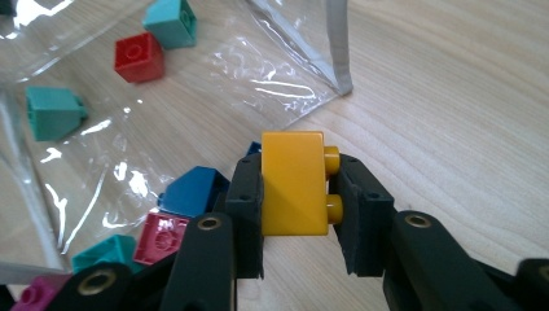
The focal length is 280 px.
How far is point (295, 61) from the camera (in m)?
0.224
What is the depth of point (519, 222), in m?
0.163
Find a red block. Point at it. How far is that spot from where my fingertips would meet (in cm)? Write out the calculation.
Where the fingertips would meet: at (296, 171), depth ≈ 11.2 cm
Red block: at (137, 49), depth ≈ 22.8 cm
Forward = object depth - fingertip depth = 22.8 - 11.2 = 11.6 cm
Right of the fingertips ≈ -11.9 cm
Down from the fingertips ≈ -9.2 cm
Straight-line distance = √(forward² + right² + down²) = √(11.6² + (-11.9)² + (-9.2)²) = 19.0 cm
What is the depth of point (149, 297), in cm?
6.0
